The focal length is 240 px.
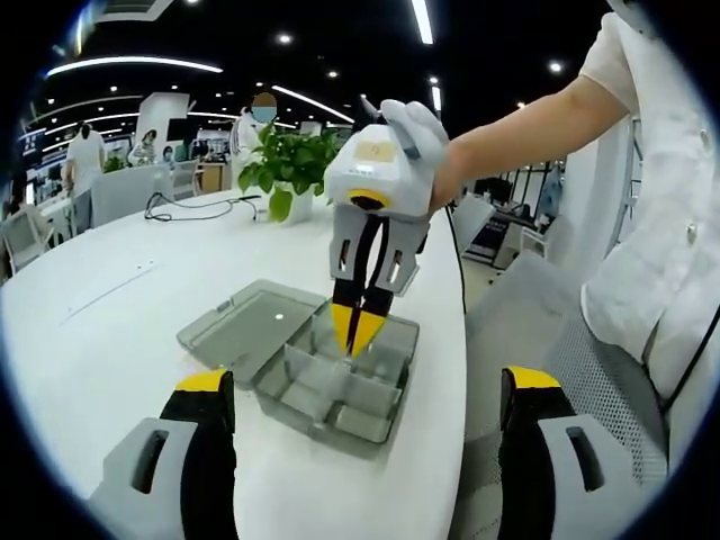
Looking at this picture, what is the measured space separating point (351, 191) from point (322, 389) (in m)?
0.19

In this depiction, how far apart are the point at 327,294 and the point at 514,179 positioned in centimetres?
503.0

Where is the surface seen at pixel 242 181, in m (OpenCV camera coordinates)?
(-0.342, -0.242, 0.568)

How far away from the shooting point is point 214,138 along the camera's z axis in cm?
376.8

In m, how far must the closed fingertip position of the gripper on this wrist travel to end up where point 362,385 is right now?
0.08

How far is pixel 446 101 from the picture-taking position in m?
3.69

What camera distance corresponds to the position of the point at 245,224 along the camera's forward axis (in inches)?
24.78

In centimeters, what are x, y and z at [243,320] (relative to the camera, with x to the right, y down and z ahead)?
(-14.7, 6.2, 25.5)

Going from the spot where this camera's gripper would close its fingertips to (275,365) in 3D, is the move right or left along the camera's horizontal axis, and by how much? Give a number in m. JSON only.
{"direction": "left", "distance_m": 0.086}

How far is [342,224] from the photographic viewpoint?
20.1 cm

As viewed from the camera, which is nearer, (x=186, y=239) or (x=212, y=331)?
(x=212, y=331)

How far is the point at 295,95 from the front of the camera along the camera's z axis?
4.07 metres

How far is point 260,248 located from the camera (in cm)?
49.7

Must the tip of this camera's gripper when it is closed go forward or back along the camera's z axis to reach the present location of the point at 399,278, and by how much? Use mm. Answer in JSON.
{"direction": "forward", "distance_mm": 74}

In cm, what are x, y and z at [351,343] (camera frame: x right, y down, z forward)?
(-1.2, 6.6, 20.1)

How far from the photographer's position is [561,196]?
75.05 inches

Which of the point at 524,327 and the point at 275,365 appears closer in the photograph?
the point at 275,365

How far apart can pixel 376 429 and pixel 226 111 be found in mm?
5893

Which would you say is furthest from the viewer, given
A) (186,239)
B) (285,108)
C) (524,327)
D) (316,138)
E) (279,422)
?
(285,108)

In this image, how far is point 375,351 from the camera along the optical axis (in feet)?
0.92

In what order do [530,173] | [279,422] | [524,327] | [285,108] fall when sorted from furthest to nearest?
[285,108]
[530,173]
[524,327]
[279,422]

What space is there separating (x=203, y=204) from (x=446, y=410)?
1.05 meters

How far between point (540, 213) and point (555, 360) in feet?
9.55

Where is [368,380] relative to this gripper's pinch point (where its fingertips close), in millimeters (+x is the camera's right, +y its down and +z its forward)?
(-1, 34, 64)

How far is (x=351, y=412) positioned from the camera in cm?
19.8

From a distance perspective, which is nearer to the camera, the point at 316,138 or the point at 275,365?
the point at 275,365
